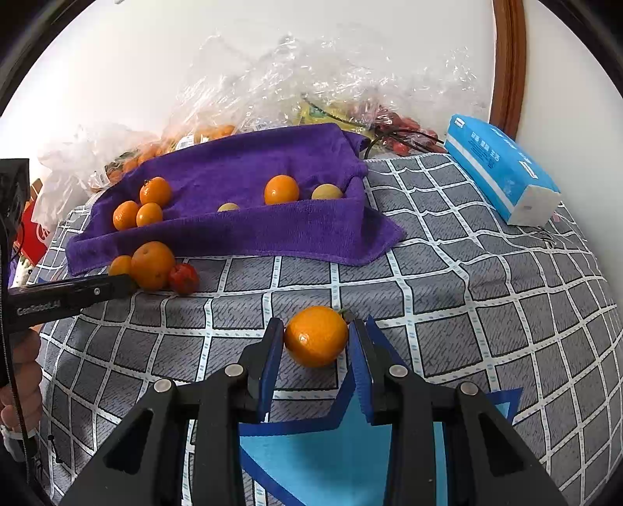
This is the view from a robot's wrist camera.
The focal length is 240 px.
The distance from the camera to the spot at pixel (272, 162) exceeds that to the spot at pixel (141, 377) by 173 millimetres.
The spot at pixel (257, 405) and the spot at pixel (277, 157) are 306 millimetres apart.
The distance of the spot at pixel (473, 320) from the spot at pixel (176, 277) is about 207 millimetres.
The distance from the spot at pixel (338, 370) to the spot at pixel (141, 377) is 132 millimetres.
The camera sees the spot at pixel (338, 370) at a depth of 123 millimetres.
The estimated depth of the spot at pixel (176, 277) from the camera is 160 millimetres.
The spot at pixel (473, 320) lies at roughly 121 millimetres from the camera.
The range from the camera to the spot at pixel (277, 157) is 301 millimetres.
